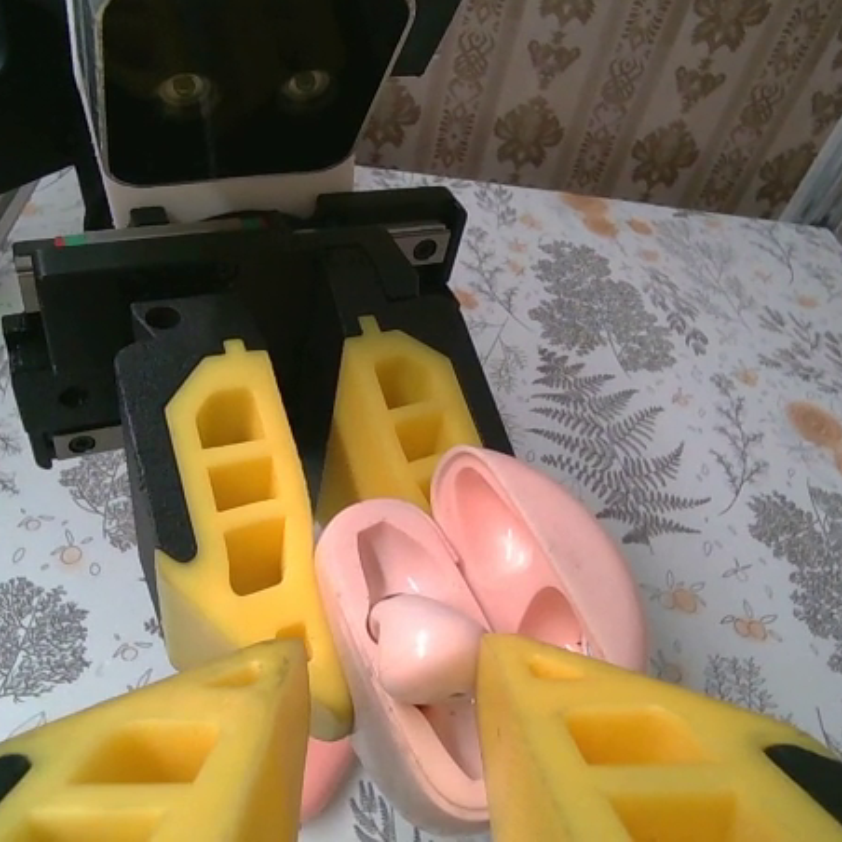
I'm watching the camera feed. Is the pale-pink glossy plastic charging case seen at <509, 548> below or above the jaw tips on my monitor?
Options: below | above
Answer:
above
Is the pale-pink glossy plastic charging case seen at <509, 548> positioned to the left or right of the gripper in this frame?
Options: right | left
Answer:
right
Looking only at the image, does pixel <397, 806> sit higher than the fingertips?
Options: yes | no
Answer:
no
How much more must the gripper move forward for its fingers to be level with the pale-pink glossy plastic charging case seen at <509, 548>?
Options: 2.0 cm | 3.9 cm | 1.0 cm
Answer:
2.0 cm
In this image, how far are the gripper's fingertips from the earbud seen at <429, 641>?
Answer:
0.6 cm.
